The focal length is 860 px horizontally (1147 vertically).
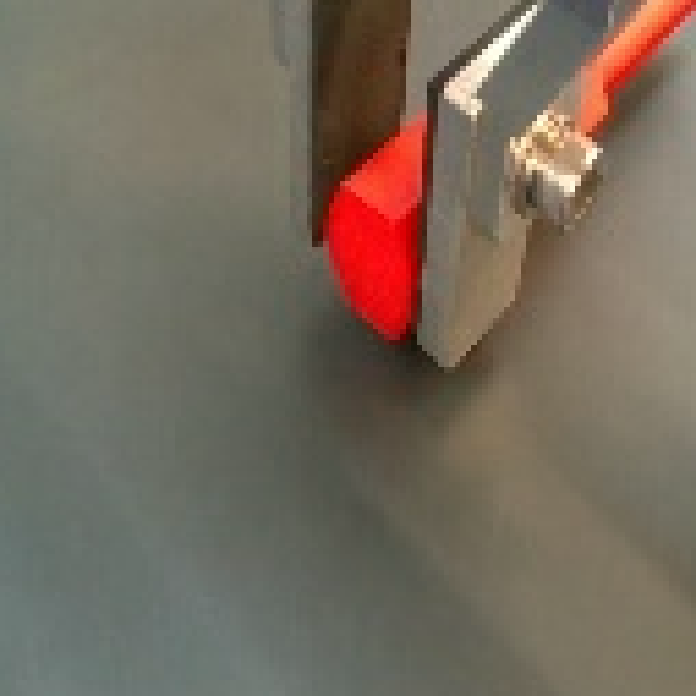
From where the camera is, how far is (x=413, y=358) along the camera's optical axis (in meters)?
0.152

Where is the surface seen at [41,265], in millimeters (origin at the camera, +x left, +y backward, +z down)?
(60, -167, -12)

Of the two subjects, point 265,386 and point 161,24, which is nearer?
point 265,386

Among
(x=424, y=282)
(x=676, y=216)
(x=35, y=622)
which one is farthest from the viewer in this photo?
(x=676, y=216)

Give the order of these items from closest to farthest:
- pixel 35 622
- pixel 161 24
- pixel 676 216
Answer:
1. pixel 35 622
2. pixel 676 216
3. pixel 161 24

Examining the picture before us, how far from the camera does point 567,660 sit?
12.1cm

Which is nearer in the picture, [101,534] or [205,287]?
[101,534]

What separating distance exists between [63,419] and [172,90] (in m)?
0.073

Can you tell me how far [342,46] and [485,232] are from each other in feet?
0.121

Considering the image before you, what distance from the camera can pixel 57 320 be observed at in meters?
0.159

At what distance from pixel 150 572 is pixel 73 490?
0.061 ft

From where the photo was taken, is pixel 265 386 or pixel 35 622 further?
pixel 265 386

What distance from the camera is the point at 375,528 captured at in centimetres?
13.4

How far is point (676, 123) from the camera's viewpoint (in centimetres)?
18.6

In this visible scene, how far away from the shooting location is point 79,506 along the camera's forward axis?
137mm

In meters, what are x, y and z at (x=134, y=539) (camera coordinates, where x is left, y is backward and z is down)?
(0.034, -0.133, 0.023)

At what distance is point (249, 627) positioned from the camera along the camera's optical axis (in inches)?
4.92

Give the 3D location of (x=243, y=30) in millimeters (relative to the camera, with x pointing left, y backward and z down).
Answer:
(25, -209, -57)

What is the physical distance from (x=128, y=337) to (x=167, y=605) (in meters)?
0.044

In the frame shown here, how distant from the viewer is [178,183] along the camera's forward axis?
0.587 ft

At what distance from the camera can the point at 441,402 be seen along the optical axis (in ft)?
0.481

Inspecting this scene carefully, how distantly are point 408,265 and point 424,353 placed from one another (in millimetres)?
12
